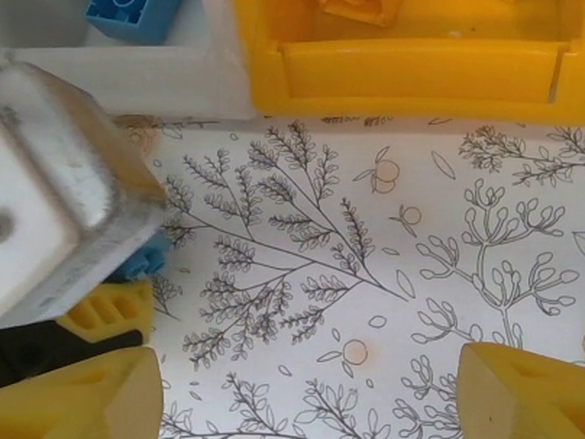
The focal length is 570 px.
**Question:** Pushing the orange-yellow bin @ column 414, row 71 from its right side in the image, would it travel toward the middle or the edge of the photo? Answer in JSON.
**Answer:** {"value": "the middle"}

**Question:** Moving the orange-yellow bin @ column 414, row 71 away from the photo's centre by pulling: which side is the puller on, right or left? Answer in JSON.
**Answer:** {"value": "right"}

